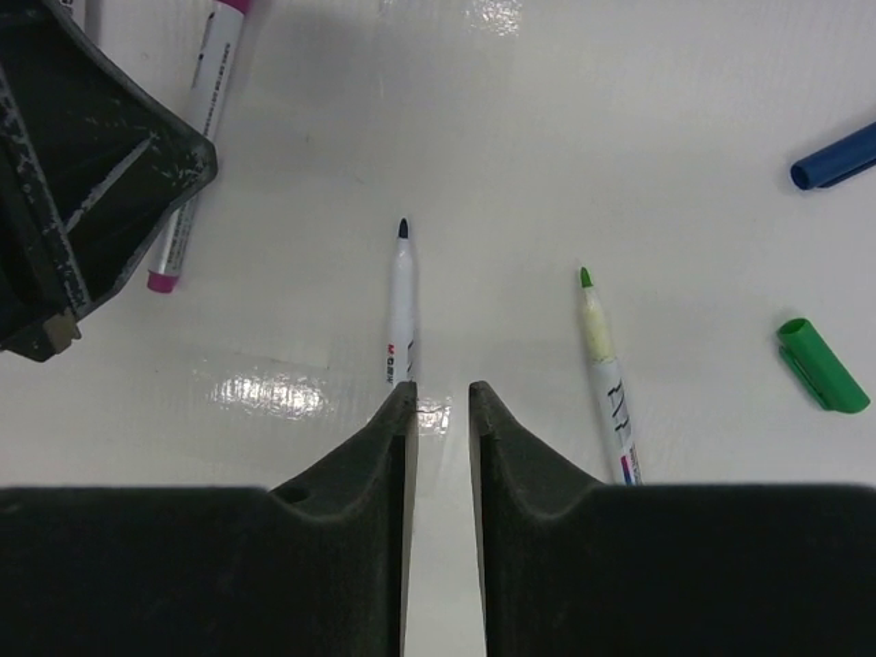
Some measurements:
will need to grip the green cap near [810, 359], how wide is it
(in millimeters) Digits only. 15
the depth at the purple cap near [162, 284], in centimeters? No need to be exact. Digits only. 19
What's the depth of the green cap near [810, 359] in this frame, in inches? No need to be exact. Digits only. 8
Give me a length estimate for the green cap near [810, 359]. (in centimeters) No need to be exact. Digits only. 4
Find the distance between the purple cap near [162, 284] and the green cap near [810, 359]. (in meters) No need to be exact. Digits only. 0.24
